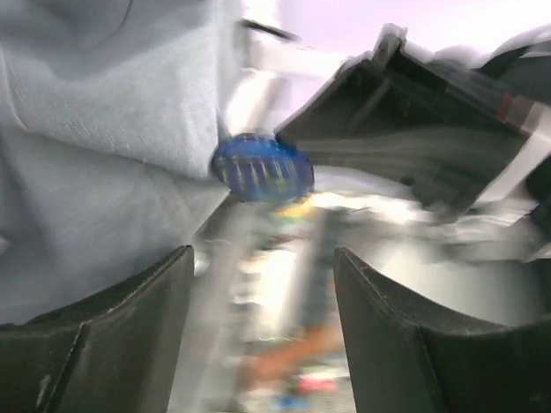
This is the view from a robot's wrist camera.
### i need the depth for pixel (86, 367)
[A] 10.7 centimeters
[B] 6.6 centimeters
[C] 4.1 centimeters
B

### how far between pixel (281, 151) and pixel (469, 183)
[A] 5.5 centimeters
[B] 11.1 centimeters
B

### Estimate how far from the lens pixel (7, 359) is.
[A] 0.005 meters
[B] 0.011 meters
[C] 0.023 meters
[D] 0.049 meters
D

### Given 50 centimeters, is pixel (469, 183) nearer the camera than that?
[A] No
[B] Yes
B

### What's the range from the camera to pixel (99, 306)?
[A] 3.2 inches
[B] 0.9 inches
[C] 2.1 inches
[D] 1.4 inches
A

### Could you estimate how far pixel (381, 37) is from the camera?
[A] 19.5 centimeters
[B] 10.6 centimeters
A

